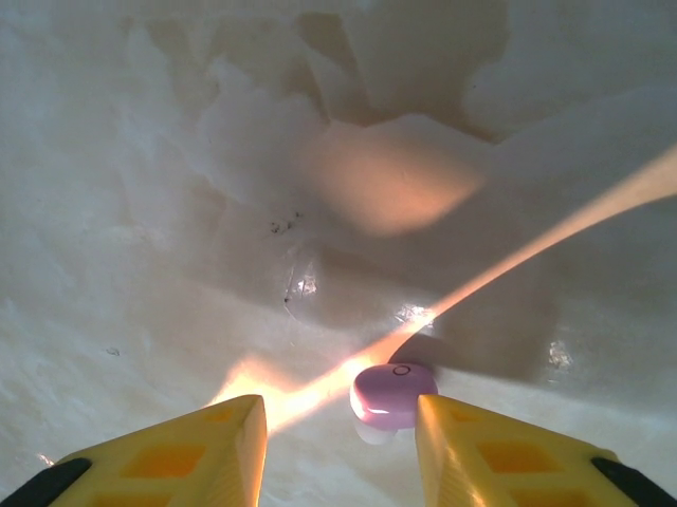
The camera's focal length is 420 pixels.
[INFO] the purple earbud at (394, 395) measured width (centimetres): 2
